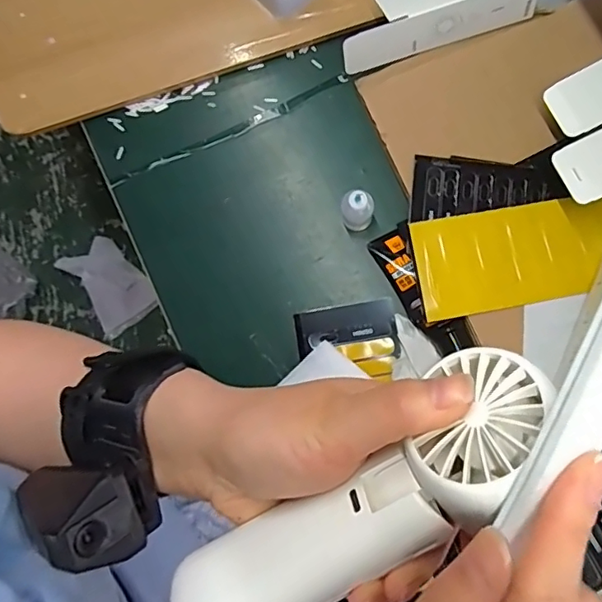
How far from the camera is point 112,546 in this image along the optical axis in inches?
8.88

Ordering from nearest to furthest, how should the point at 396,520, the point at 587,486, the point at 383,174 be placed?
the point at 587,486 → the point at 396,520 → the point at 383,174

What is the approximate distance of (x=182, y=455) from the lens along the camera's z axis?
235 mm

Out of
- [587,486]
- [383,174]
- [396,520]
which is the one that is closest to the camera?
[587,486]

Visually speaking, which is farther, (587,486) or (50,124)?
(50,124)

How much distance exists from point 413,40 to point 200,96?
25.9cm

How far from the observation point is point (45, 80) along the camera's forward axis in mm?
648

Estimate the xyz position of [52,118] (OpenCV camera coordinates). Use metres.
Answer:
(-0.276, -0.210, 0.639)

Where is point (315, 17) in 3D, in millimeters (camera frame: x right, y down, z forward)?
(18, -344, 625)

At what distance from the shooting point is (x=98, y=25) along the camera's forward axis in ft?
2.147

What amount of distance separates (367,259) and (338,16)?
300mm

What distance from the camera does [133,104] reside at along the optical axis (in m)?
0.643

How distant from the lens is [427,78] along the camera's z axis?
0.598 metres

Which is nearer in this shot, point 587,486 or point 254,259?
point 587,486

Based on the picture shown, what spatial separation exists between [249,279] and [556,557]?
0.505m

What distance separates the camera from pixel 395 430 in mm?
188

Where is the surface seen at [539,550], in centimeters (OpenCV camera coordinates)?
(6.6, 6.7, 15.1)

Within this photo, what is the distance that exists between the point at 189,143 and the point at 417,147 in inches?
10.47

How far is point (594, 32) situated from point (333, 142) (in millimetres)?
352

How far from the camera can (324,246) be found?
2.058 feet

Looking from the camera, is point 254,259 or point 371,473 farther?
point 254,259

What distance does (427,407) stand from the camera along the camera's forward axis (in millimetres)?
183

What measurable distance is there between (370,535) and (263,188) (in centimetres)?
48.3
